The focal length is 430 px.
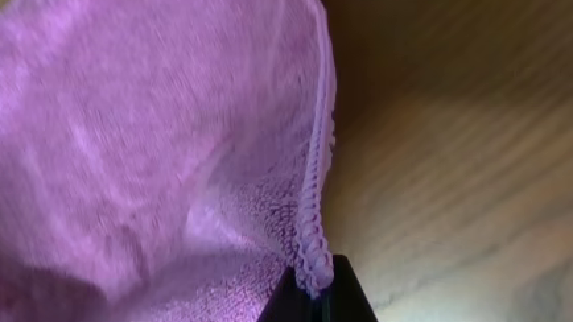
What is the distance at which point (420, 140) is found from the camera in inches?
6.98

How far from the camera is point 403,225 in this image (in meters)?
0.183

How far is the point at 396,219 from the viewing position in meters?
0.184

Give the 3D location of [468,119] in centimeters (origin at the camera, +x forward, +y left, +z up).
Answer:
(16.9, -7.4, 1.7)

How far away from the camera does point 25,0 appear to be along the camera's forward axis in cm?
23.5

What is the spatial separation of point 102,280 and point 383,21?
19.8cm

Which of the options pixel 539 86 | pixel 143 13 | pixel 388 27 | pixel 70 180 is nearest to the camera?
pixel 539 86

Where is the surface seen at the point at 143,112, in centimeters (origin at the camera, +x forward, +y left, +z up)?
(22.2, 7.3, 2.5)

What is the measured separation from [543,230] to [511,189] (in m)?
0.019

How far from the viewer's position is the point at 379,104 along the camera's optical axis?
0.600ft

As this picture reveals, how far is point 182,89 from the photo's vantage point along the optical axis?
21.2 cm

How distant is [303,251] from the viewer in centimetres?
8.9

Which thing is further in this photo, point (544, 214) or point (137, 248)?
point (137, 248)

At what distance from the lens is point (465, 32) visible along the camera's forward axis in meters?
0.166

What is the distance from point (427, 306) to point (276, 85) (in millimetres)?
114

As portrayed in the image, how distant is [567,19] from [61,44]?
243 millimetres

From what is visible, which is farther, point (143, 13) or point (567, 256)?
point (143, 13)

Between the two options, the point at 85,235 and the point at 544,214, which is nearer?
the point at 544,214

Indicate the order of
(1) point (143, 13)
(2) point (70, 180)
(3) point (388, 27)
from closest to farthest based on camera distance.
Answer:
1. (3) point (388, 27)
2. (1) point (143, 13)
3. (2) point (70, 180)

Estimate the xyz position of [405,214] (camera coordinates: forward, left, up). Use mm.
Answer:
(182, -51, -23)

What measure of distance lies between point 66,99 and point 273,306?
21.2 cm

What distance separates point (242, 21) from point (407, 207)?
4.38 inches

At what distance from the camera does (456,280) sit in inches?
6.92
